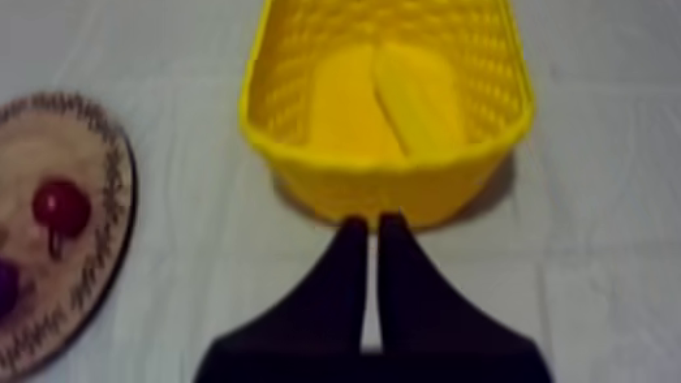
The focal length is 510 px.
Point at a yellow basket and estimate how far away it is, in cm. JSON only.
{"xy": [383, 179], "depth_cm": 28.0}
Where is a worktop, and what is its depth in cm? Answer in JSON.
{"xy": [669, 154], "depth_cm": 40.2}
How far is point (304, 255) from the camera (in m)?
0.351
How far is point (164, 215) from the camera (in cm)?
36.7
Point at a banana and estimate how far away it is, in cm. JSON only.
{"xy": [416, 102], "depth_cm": 43.2}
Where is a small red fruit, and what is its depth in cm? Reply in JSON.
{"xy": [60, 207], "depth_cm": 32.9}
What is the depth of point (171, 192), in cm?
38.0
